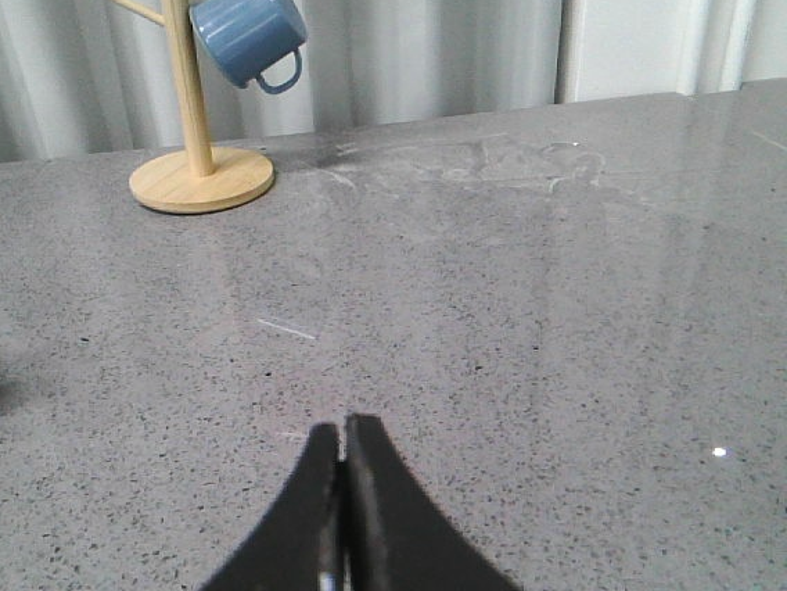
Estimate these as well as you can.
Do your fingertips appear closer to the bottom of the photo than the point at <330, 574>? nope
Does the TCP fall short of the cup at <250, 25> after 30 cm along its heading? yep
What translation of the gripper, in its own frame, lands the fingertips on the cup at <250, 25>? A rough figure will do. 7 cm left / 8 cm up / 44 cm forward
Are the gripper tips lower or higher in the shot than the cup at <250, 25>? lower
